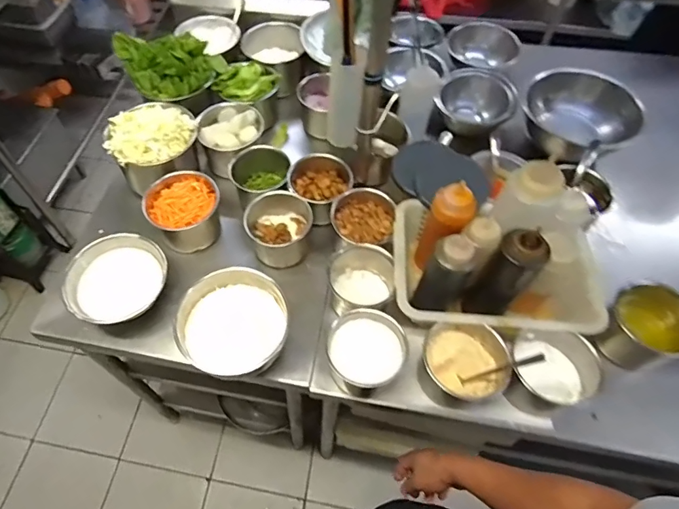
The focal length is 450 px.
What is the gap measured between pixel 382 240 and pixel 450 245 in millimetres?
195

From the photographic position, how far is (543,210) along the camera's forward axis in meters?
0.726

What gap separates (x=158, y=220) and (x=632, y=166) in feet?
4.399

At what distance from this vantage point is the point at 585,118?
1065mm

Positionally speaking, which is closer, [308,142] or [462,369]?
[462,369]

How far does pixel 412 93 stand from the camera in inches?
37.08

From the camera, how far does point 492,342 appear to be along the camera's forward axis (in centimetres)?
71.2

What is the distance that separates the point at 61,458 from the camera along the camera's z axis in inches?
53.86

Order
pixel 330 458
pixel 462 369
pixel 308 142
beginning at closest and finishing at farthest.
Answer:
pixel 462 369
pixel 308 142
pixel 330 458

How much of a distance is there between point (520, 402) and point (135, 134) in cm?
80.4

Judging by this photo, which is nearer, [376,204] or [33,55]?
[376,204]

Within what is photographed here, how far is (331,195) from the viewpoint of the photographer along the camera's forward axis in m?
0.884

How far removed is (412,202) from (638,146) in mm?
863

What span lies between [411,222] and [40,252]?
160.6 cm

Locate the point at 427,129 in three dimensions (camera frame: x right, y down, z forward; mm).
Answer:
(197, -287, 1053)

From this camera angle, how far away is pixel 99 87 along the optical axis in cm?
203.2

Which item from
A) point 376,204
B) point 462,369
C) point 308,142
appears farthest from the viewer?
point 308,142

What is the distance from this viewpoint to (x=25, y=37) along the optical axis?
75.50 inches

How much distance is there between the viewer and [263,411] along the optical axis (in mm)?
1324

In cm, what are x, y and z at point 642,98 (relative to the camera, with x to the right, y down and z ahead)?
(75.9, -39.6, 121.4)

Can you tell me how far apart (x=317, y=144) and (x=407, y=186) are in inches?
11.78

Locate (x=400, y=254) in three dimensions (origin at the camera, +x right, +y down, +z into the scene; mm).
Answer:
(99, -1, 761)
